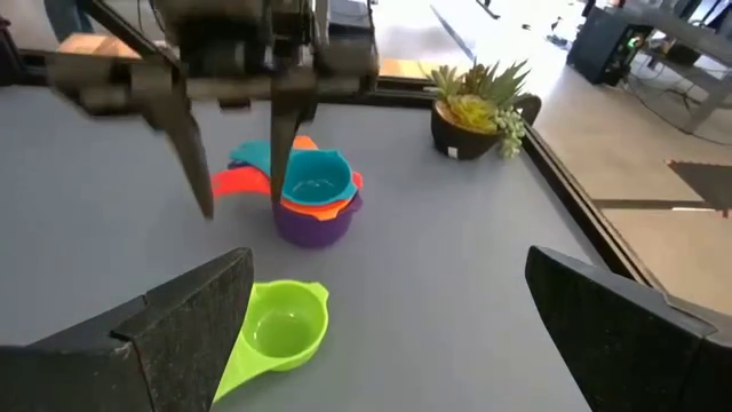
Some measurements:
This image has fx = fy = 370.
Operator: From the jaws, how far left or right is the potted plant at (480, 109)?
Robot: Something like 13.4 centimeters to the right.
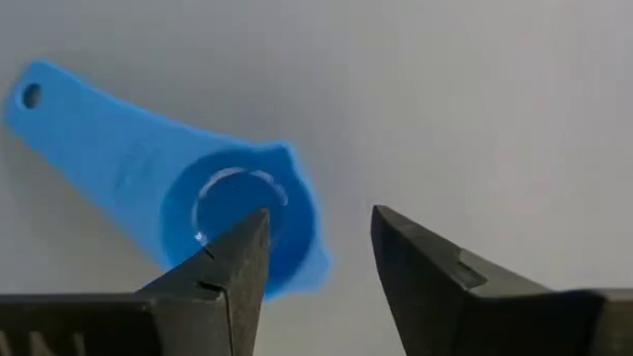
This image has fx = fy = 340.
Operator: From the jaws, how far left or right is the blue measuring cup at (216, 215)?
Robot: Something like 4.6 centimeters to the left.
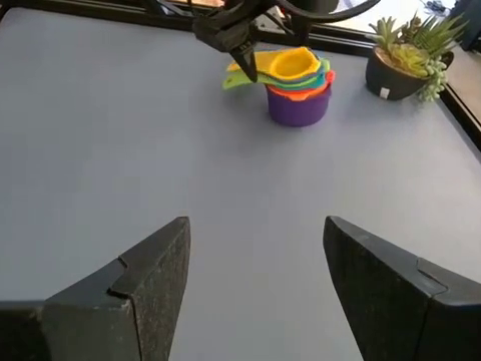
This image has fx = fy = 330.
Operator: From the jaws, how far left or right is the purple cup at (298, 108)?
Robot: Something like 6.6 centimeters to the right.
